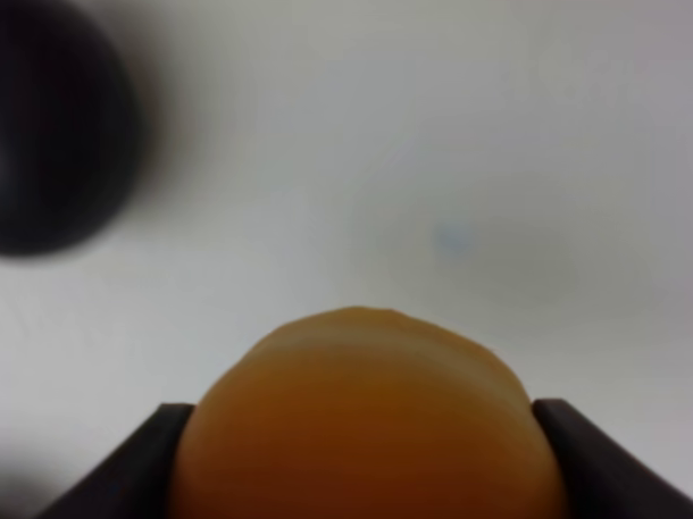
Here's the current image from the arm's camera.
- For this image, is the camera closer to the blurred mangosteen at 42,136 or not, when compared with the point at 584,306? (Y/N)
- Y
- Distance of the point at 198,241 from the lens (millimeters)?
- The point at 198,241 sits about 199 mm away.
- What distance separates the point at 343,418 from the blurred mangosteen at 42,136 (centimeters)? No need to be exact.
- Approximately 11 cm.
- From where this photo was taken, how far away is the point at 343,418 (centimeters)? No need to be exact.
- About 9 cm from the camera.
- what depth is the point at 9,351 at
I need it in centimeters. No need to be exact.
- Depth: 22 cm.
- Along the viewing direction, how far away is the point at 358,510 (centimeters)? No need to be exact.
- 9 cm or so.
